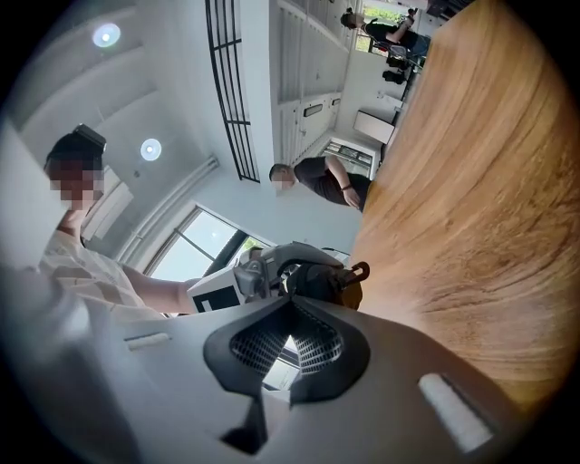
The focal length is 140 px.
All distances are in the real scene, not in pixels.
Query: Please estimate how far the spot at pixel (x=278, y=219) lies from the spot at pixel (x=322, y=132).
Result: Roughly 12.9 feet.
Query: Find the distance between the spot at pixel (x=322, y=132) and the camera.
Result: Roughly 14.3 feet.
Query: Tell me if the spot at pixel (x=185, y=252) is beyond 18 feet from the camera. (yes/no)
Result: No.
